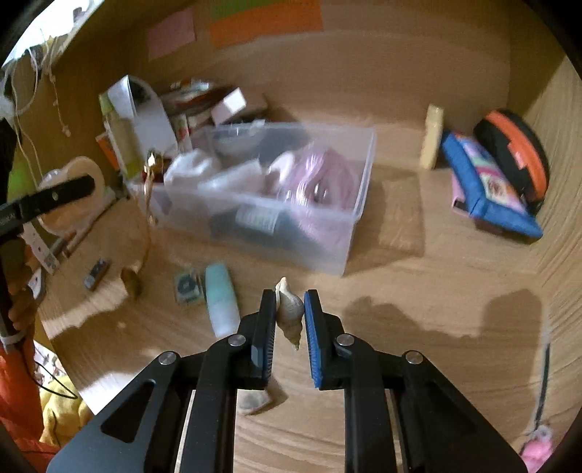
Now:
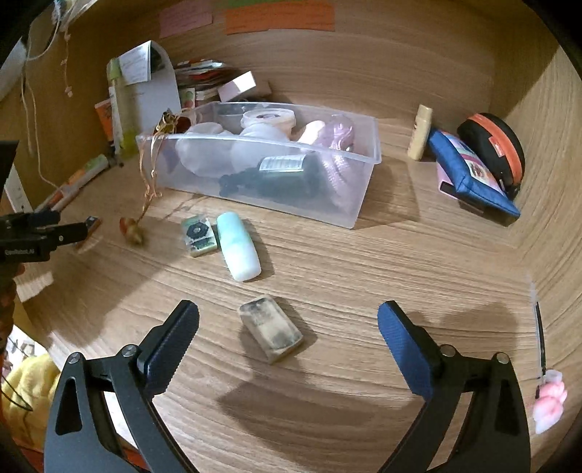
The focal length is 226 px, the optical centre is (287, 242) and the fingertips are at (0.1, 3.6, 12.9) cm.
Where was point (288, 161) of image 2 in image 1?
[262, 218]
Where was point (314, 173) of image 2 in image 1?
[290, 229]
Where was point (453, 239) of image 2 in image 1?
[460, 275]
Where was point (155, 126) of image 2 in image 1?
[144, 168]
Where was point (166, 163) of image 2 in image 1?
[160, 206]
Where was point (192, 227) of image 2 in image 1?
[182, 282]
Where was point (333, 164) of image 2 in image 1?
[308, 221]
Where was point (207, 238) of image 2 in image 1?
[194, 295]
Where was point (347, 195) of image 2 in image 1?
[330, 246]
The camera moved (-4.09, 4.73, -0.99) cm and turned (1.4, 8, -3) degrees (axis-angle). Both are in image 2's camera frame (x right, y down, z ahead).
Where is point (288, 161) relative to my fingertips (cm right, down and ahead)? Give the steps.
Same point in image 1: (262, 218)
Lens distortion: small
Without the rotation = (262, 218) rotated by (-1.4, -8, 3) degrees = (231, 221)
Disparity in y = 221 - 161 = 60 px
Pixels from centre = 221 - 242 = -21 px
Depth = (focal length * move down - pixels from centre * move ahead) / disparity = (226 * 4.73 - (-21) * (-0.99)) / 60 = (1068.98 - 20.79) / 60 = 1048.19 / 60 = 17.5 cm
Right of the camera ≈ 0.1 cm
Down from the camera ≈ -6.6 cm
Offset = (right, down, depth) - fingertips = (0.1, -6.6, 17.5) - (0.1, 3.6, 12.9) = (0.0, -10.2, 4.6) cm
Is that point where the fingertips would close? no
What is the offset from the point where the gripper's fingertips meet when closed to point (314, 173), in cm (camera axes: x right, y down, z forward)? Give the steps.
Same point in image 1: (290, 229)
Lens distortion: small
Without the rotation = (290, 229) rotated by (-1.4, -8, 3) degrees = (259, 234)
Disparity in y = 234 - 173 = 61 px
Pixels from centre = 234 - 242 = -8 px
Depth = (focal length * move down - pixels from centre * move ahead) / disparity = (226 * 4.73 - (-8) * (-0.99)) / 61 = (1068.98 - 7.92) / 61 = 1061.06 / 61 = 17.4 cm
Right of the camera ≈ 2.1 cm
Down from the camera ≈ -5.5 cm
Offset = (right, down, depth) - fingertips = (2.1, -5.5, 17.4) - (0.1, 3.6, 12.9) = (2.0, -9.1, 4.5) cm
Is that point where the fingertips would close? no
